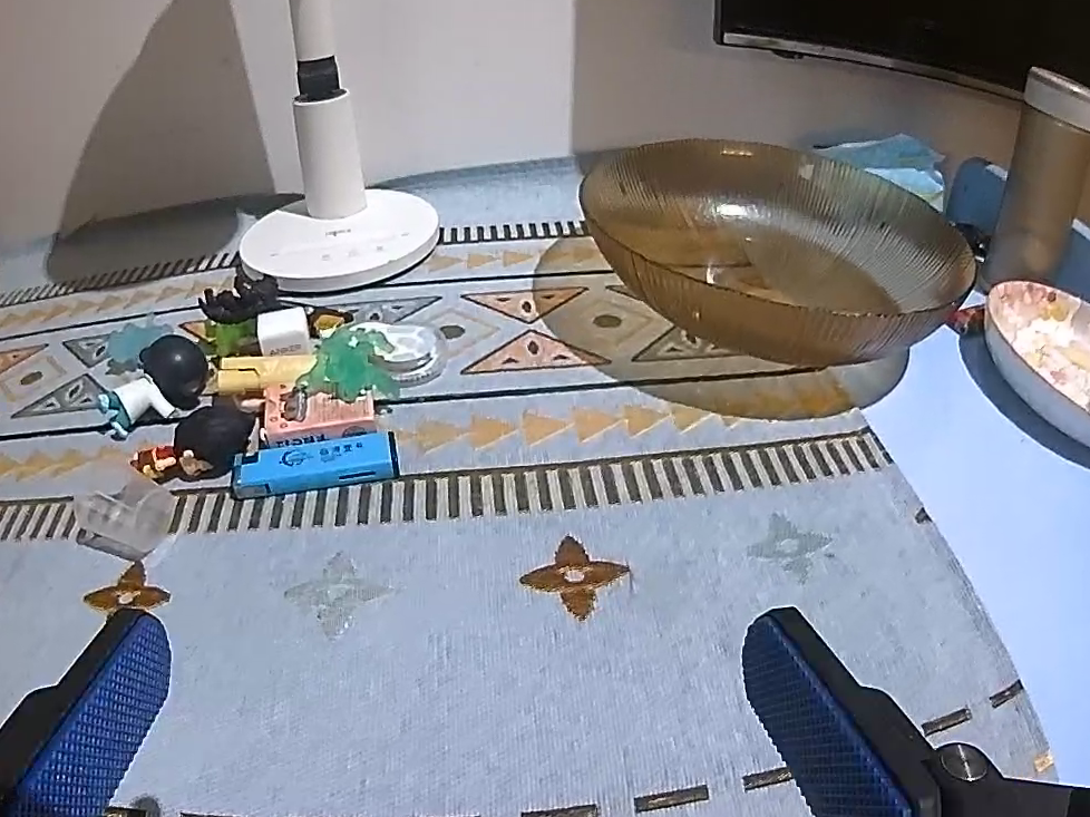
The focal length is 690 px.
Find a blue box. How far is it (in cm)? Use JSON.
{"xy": [317, 464], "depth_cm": 32.5}
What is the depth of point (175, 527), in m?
0.313
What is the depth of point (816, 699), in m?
0.079
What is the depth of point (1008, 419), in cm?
32.6
